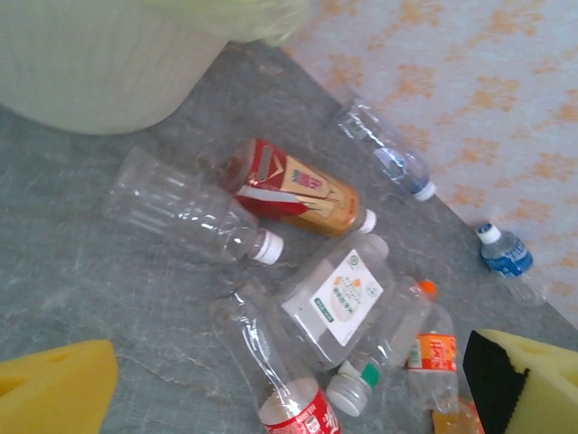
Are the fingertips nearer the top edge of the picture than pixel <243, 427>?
yes

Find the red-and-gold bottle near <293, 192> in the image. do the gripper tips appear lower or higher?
lower

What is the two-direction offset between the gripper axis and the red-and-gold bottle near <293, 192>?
right by 0.4 cm / down by 5.8 cm

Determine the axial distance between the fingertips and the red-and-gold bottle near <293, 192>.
around 25.7 cm

